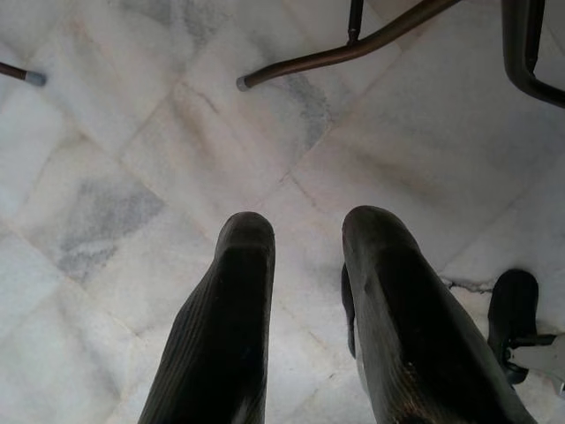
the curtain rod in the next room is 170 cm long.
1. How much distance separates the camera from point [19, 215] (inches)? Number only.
27.8
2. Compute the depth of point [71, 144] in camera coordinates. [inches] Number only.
27.2
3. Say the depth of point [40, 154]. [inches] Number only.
27.5
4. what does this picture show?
it shows a pair of dark gripper fingers pointing out over a pale stone tile floor, with some metal furniture legs near the top.
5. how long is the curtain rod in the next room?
170 cm
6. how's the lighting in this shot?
fairly dim and soft
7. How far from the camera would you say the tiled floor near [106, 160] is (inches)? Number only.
27.0
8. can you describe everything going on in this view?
two dark, ridged gripper fingers reach in from the bottom over a pale marble-look tiled floor with grey and brownish patches. some brown metal legs, like those of a chair or table, come in along the top. there's a dark rounded object at the lower right with a light grey piece next to it.
